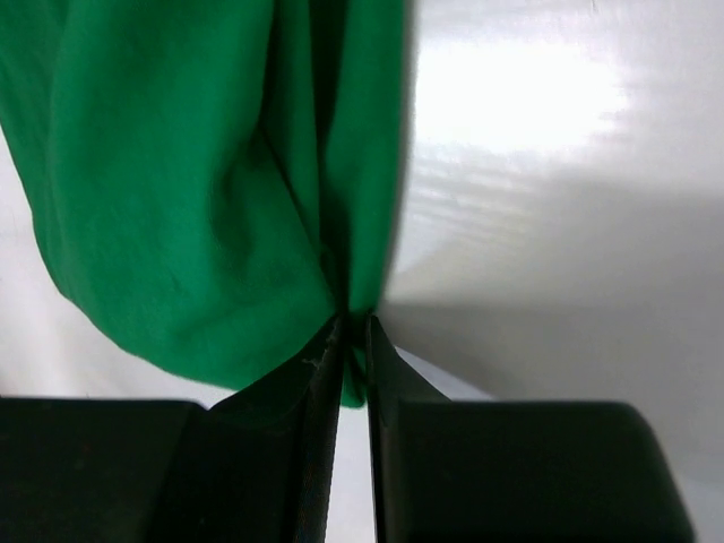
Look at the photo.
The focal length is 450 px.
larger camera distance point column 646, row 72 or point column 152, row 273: Point column 152, row 273.
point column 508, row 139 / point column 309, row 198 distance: 5.4 cm.
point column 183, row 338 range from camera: 15.0 cm.
